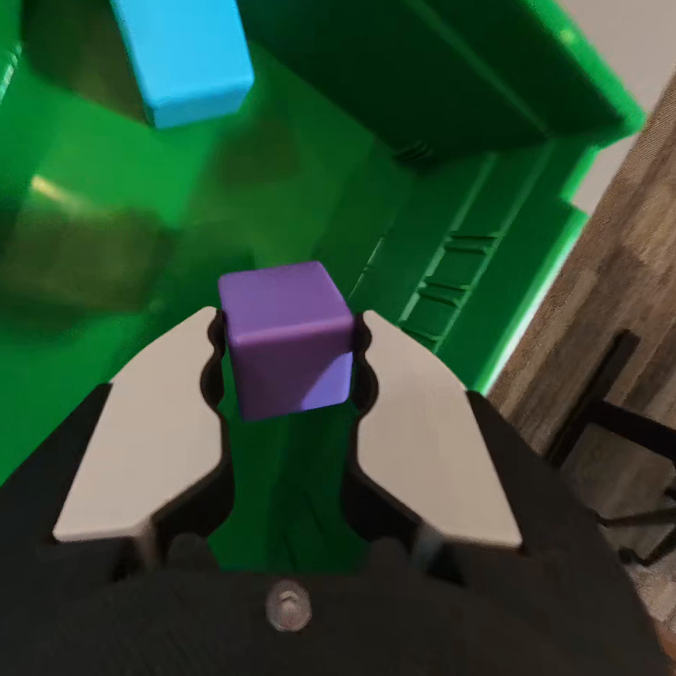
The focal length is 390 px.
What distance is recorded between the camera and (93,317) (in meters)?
0.176

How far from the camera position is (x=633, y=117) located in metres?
0.140

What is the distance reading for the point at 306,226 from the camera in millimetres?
207

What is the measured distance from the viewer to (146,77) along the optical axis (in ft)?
0.418

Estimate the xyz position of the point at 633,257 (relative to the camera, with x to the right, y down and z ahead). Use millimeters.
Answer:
(898, -252, 1349)

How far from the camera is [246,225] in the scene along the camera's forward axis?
194 mm

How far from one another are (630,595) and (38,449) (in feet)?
0.333

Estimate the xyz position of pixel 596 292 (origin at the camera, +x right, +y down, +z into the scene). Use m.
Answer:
(0.781, -0.145, 1.332)

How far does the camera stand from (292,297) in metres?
0.131

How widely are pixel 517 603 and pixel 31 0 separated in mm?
234

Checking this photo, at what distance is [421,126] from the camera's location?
186mm

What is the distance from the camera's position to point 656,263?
139.7 centimetres

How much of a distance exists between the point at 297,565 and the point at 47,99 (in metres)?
0.228

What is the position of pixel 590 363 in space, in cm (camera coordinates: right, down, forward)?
(81.2, 8.2, 141.6)

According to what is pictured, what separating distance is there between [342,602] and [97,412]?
0.205ft

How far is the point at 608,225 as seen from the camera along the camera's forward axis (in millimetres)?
1271
